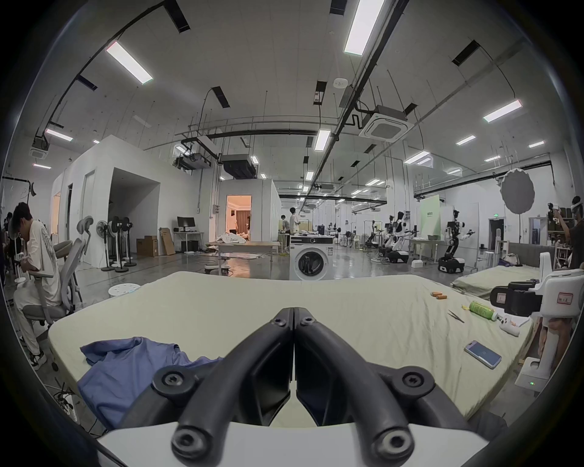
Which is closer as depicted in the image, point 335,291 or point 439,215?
point 335,291

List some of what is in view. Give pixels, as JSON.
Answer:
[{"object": "phone", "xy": [483, 349]}, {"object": "shirt", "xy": [126, 372]}, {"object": "person", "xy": [35, 253]}]

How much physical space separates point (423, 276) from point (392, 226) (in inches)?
104.03

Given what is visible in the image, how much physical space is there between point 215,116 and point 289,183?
4886mm

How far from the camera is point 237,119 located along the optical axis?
18.559 feet

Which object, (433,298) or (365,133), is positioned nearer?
(433,298)

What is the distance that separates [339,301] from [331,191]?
327.52 inches

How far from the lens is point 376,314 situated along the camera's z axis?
25.99 inches

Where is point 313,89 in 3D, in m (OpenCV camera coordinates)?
(0.660, -4.552, 4.175)

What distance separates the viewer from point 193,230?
5709 mm

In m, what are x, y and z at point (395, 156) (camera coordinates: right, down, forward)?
(4.704, -3.527, 6.463)

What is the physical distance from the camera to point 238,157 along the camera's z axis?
18.231 feet

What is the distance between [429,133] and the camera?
5.11 metres

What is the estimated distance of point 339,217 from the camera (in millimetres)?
8345

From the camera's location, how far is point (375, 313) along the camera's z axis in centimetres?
66.5

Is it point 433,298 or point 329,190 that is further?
point 329,190

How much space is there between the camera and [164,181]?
4502mm

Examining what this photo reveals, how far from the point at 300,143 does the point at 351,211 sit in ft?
14.01
